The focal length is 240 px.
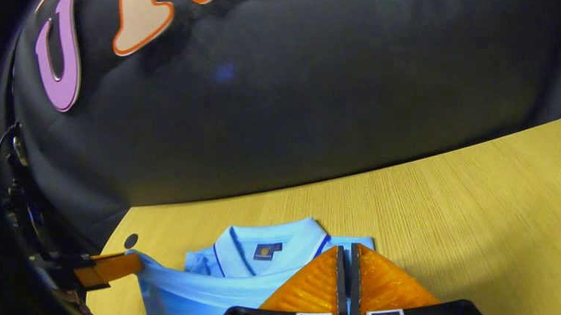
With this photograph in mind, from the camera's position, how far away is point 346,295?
86mm

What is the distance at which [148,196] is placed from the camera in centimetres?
46.0

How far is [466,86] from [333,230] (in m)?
0.29

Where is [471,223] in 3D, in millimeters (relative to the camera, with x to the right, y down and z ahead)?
(209, 93, 195)

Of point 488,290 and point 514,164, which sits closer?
point 488,290

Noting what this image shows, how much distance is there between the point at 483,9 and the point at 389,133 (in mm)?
255

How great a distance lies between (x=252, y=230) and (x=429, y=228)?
0.24 meters

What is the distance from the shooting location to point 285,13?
0.737 feet

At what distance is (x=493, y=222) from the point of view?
0.18m

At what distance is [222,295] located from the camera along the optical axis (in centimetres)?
24.4

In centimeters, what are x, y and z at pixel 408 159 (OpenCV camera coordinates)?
(19.7, 0.6, 32.8)

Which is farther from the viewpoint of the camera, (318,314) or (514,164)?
(514,164)

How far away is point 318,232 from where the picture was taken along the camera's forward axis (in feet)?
0.92

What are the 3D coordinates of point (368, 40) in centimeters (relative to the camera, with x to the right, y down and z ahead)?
(9.4, -15.5, 22.9)

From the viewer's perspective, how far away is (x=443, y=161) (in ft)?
0.96

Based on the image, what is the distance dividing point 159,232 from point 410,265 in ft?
1.50

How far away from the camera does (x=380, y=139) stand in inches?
12.19

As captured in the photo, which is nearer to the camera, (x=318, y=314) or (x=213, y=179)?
(x=318, y=314)

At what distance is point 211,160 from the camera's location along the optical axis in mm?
372

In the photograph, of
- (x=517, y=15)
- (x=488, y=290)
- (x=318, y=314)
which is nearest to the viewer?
(x=318, y=314)

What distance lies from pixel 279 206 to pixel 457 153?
29.9cm

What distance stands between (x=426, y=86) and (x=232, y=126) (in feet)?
0.89

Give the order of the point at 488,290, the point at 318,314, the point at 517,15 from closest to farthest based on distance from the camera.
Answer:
the point at 318,314 < the point at 488,290 < the point at 517,15
